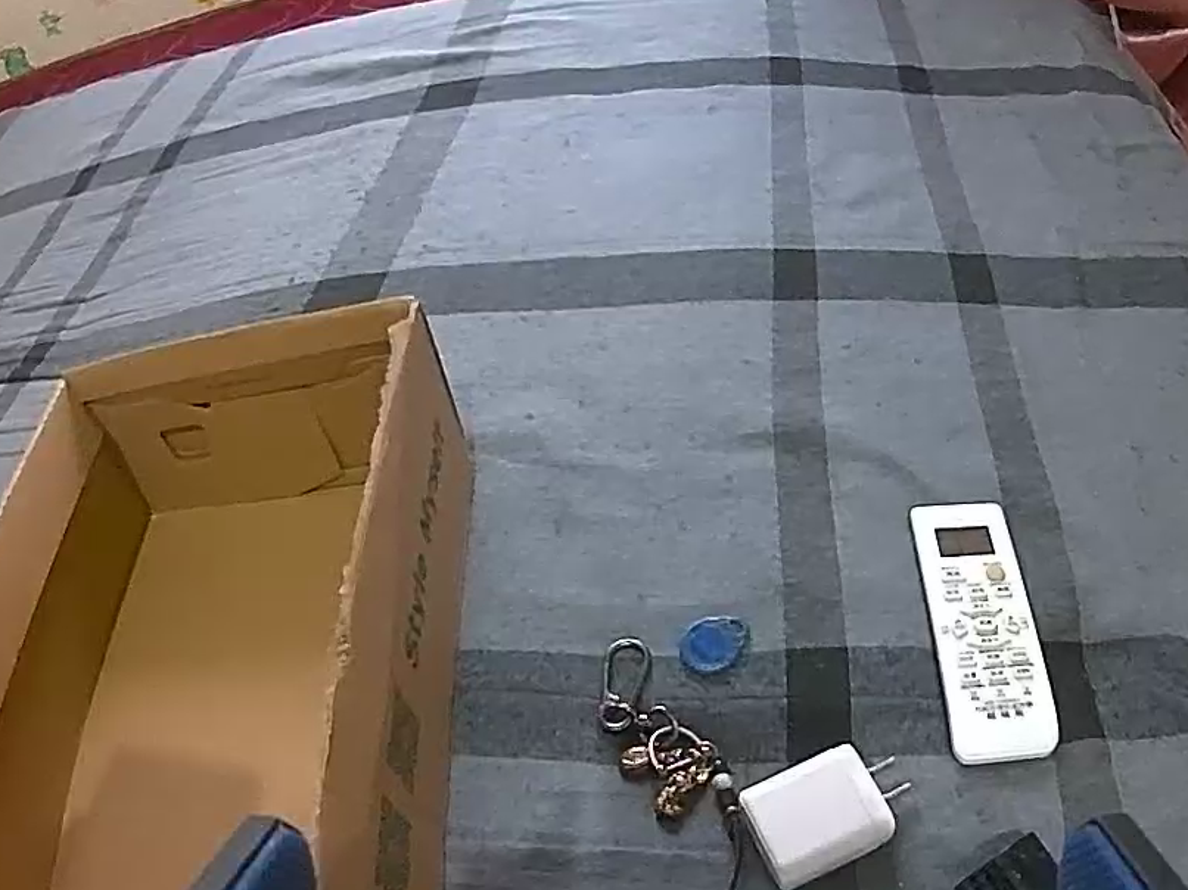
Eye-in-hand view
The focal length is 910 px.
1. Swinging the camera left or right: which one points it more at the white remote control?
right
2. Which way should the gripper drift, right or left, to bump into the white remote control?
right
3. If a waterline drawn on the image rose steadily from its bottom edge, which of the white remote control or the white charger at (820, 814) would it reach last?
the white remote control
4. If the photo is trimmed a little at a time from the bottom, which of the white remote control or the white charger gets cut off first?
the white charger
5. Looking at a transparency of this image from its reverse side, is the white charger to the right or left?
left
